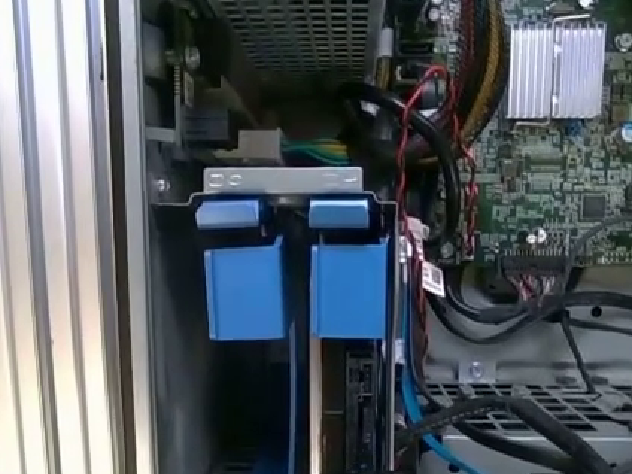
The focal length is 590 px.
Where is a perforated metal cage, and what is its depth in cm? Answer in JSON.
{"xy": [304, 15], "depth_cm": 18.2}
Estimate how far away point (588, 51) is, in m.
0.278
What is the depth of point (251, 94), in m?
0.242
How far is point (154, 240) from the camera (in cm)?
16.1
